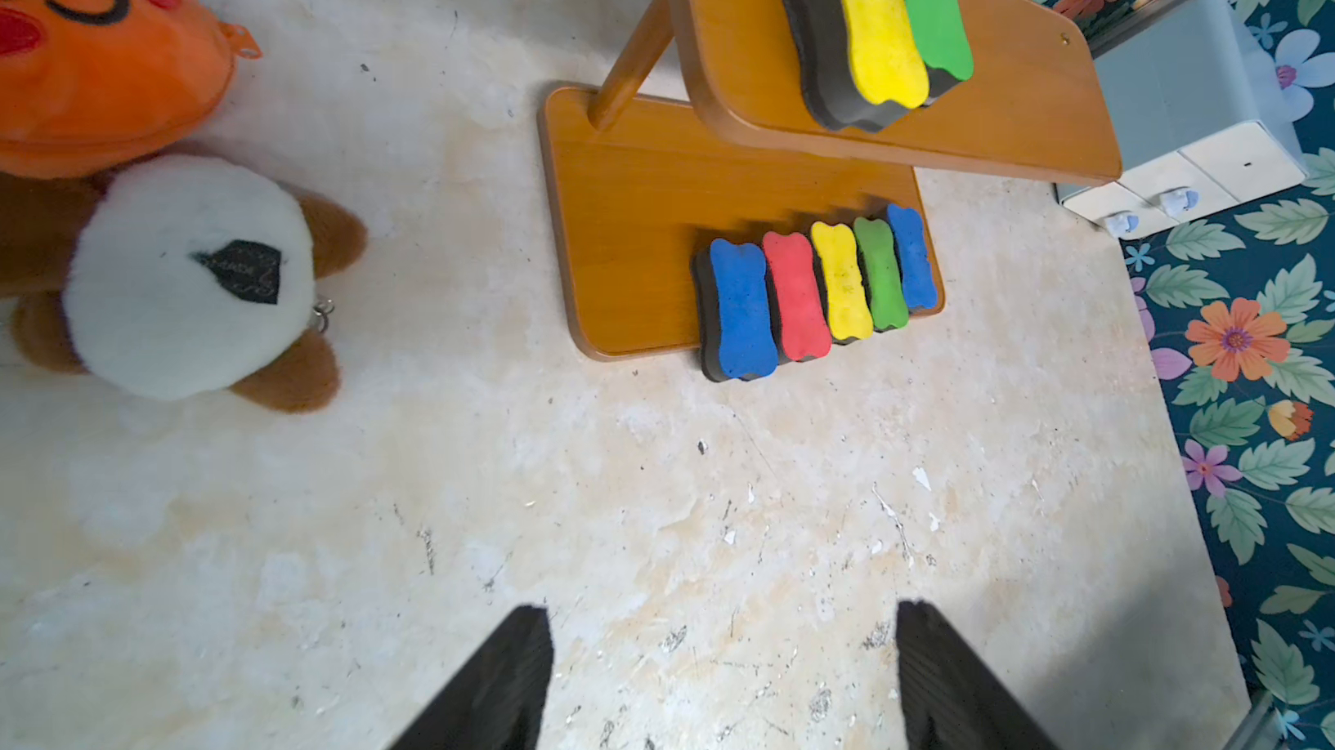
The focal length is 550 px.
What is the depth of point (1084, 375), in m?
0.554
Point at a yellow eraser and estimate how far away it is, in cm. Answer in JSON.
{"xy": [886, 60], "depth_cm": 17.3}
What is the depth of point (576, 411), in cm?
26.0
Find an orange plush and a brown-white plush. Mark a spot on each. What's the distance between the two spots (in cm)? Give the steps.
Orange plush: at (101, 53), depth ~ 15.6 cm
Brown-white plush: at (162, 264), depth ~ 16.4 cm
Gap across the image ~ 5.7 cm
Depth gap = 16.4 - 15.6 = 0.8 cm
Straight-line distance = sqrt(gap across the image**2 + depth gap**2) = sqrt(5.7**2 + 0.8**2) = 5.8 cm
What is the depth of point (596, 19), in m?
0.319
